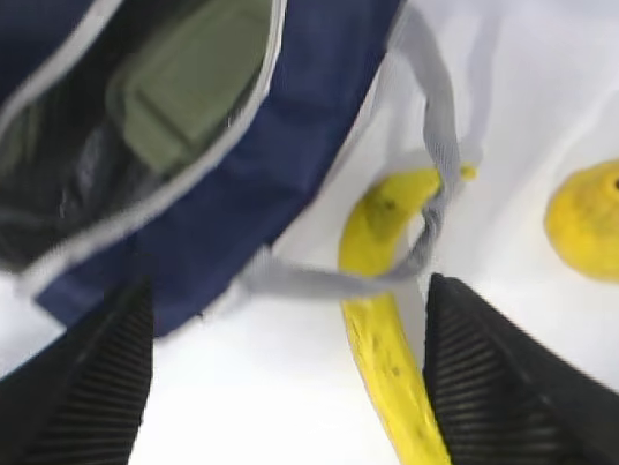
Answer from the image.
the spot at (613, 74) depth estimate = 315 mm
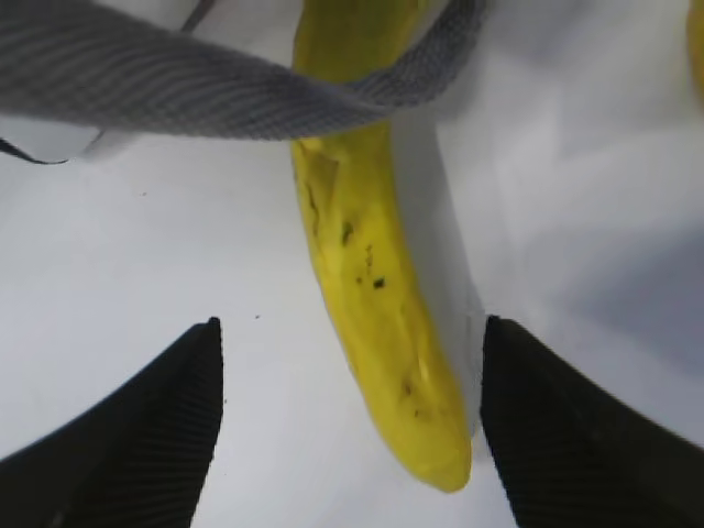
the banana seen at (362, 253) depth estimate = 167 mm
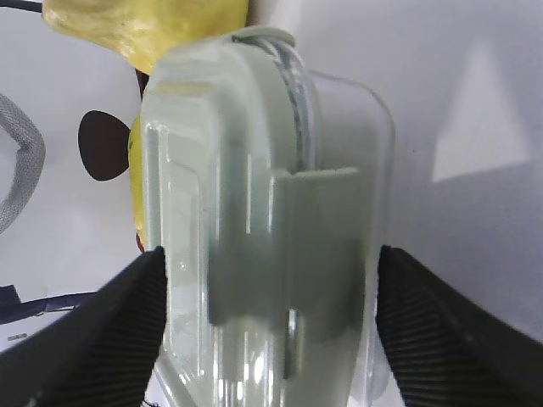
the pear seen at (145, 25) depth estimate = 174 mm
